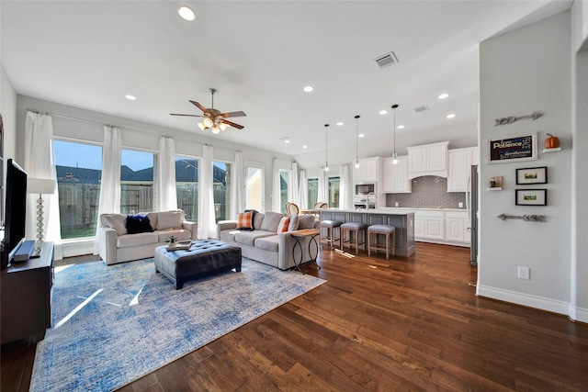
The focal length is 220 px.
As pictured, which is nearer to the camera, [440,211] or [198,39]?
[198,39]

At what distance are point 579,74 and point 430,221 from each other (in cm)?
402

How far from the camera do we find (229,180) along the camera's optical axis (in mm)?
7242

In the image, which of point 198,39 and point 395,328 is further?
point 198,39

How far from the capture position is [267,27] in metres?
2.34

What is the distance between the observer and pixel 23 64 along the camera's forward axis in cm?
300

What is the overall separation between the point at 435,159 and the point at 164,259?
6178mm

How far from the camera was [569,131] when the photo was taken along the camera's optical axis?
223 cm

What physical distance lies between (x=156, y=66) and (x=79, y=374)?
3.33 meters

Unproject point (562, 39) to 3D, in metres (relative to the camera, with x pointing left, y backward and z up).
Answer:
(-2.69, -2.25, 1.57)

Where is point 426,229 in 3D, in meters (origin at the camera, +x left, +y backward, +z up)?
(-3.37, -5.71, -0.84)

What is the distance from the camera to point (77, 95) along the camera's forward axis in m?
3.93

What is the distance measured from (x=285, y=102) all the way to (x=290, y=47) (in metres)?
1.52

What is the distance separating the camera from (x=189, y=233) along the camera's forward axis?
480 centimetres

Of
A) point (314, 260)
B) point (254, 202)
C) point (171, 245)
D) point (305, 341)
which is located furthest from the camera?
point (254, 202)

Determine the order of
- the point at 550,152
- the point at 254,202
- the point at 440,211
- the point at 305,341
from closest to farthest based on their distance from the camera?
the point at 305,341 < the point at 550,152 < the point at 440,211 < the point at 254,202

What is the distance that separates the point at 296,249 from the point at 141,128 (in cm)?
458

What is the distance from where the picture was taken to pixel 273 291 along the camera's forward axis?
9.30 feet

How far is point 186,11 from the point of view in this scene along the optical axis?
2.09 meters

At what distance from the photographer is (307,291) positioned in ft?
9.31

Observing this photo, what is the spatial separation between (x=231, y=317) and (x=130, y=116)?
16.3 feet

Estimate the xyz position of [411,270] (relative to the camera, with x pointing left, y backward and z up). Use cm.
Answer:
(-188, -361, -120)

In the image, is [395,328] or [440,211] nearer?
[395,328]
